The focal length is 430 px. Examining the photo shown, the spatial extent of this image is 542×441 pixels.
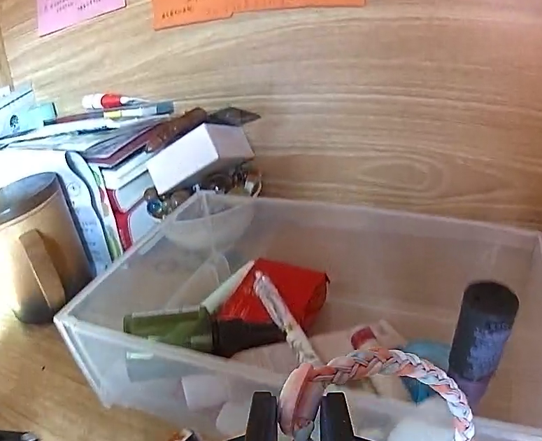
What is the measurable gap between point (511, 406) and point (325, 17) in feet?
1.062

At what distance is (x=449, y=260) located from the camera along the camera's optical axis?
0.275 m

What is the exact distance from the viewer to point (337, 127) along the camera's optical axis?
1.257 feet

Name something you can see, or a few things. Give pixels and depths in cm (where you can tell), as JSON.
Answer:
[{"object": "round brown canister", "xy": [22, 236], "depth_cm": 30.2}, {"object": "braided pink-and-blue bracelet", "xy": [413, 390]}]

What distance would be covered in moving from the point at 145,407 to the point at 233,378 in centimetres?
10.2

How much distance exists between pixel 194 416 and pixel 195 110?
10.50 inches

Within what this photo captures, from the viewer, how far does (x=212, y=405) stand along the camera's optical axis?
0.201m

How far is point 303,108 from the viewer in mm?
388

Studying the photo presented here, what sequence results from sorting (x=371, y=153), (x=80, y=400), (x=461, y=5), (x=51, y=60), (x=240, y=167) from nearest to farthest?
(x=80, y=400) < (x=461, y=5) < (x=371, y=153) < (x=240, y=167) < (x=51, y=60)

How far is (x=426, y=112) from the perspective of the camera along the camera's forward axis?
344 mm

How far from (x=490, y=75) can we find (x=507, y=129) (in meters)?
0.048

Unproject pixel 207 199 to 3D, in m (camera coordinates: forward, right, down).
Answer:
(0.341, -0.050, -0.017)

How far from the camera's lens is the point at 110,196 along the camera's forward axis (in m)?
0.377

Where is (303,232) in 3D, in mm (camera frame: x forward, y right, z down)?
(317, 23, 9)

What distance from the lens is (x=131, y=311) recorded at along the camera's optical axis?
270 mm

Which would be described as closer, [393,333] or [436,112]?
[393,333]

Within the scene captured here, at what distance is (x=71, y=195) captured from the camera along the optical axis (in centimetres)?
36.8

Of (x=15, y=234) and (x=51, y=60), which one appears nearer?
(x=15, y=234)
